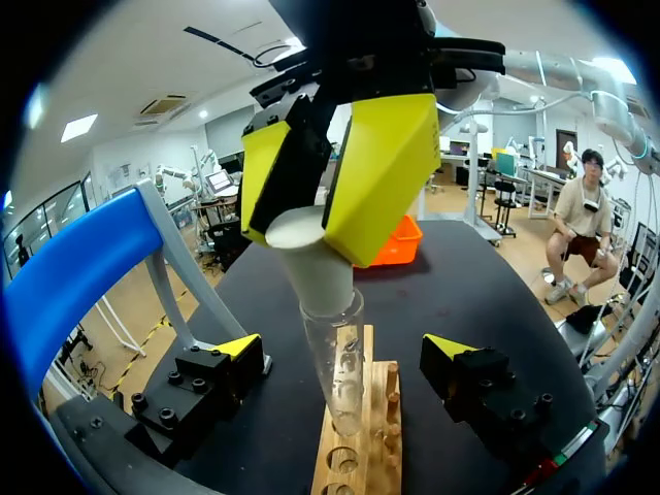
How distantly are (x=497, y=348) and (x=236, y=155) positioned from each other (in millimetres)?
6274

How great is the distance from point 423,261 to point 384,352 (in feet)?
0.83

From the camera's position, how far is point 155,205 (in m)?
0.15

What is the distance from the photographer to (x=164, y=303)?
0.22m

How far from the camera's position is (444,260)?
45.4 cm

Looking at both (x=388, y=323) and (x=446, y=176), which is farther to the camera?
(x=446, y=176)

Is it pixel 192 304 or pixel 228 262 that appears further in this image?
pixel 228 262

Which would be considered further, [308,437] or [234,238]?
[234,238]

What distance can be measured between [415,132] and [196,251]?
3.33 m

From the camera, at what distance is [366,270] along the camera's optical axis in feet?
1.49

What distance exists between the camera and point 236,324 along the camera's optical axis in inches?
9.15

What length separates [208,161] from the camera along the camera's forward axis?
2.84 metres

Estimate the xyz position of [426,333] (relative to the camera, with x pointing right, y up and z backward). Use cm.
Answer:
(12.7, -11.2, -29.2)

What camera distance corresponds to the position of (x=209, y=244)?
2.40m

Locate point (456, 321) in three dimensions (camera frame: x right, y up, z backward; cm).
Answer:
(18.3, -10.0, -30.1)

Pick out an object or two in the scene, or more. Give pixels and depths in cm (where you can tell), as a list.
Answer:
- rack (356, 443): 15.5 cm
- clear glass test tube (338, 362)

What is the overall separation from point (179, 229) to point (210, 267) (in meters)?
2.89

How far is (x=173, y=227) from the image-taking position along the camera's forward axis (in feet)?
0.56
